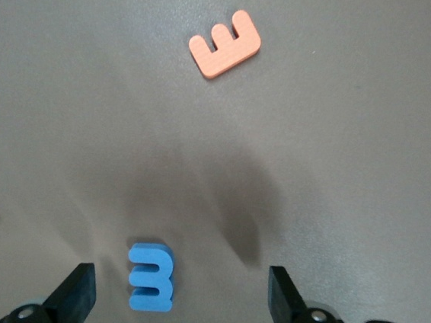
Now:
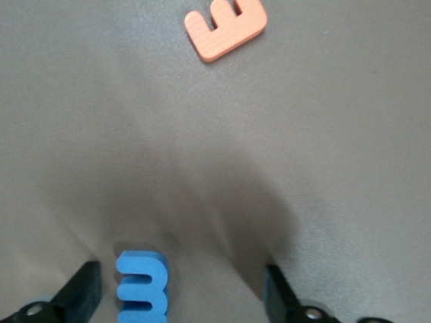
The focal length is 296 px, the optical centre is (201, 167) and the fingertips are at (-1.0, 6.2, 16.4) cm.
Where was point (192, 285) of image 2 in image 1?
[194, 274]
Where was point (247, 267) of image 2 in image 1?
[246, 259]
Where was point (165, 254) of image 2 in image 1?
[171, 246]
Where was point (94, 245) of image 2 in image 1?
[109, 238]
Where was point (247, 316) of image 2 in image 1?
[243, 303]
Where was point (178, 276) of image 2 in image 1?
[182, 266]
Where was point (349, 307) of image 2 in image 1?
[335, 296]
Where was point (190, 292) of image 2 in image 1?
[193, 280]
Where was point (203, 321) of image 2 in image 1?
[204, 307]
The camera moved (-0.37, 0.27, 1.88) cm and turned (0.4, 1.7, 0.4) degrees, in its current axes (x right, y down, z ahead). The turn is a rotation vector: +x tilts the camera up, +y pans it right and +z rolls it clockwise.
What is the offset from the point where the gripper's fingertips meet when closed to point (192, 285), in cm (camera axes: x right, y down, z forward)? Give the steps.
Same point in image 1: (194, 274)
Lens distortion: small
Without the rotation = (194, 274) rotated by (-0.4, -1.7, -0.4) degrees = (186, 277)
Parallax in y = 277 - 285 = -8 px, too small to triangulate
Depth by eye ≈ 14.7 cm
Right of the camera = (x - centre x) · depth / focal length = (192 - 201) · 14.7 / 296 = -0.4 cm
Down from the camera = (y - centre y) · depth / focal length = (285 - 167) · 14.7 / 296 = 5.9 cm
Offset = (right, down, depth) - fingertips = (-0.4, 5.9, 14.7) - (-1.0, 6.2, 16.4) = (0.6, -0.3, -1.7) cm
Between the fingers? yes
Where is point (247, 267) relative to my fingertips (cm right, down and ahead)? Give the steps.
Same point in image 1: (246, 259)
Lens distortion: small, but the point shifts too little to triangulate reliably
Depth by eye ≈ 14.5 cm
Right of the camera = (x - centre x) · depth / focal length = (247 - 201) · 14.5 / 296 = 2.3 cm
Down from the camera = (y - centre y) · depth / focal length = (267 - 167) · 14.5 / 296 = 4.9 cm
Offset = (right, down, depth) - fingertips = (2.3, 4.9, 14.5) - (-1.0, 6.2, 16.4) = (3.3, -1.3, -1.9) cm
Between the fingers? maybe
